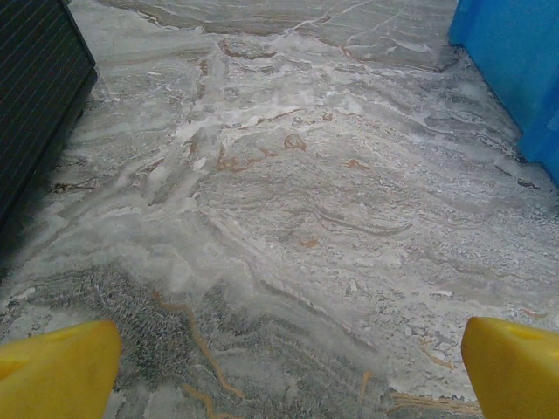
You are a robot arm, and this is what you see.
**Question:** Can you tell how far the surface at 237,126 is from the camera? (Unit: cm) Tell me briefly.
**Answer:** Looks like 23.1 centimeters.

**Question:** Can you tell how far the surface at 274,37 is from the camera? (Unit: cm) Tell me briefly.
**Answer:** Looks like 30.3 centimeters.

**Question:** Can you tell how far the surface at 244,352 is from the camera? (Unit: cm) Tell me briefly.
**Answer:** Looks like 14.5 centimeters.

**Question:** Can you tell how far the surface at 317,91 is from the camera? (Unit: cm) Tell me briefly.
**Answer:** Looks like 25.3 centimeters.

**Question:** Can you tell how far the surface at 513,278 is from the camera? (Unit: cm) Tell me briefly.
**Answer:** Looks like 16.2 centimeters.

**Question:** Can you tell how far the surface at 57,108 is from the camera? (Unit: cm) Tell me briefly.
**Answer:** Looks like 20.1 centimeters.

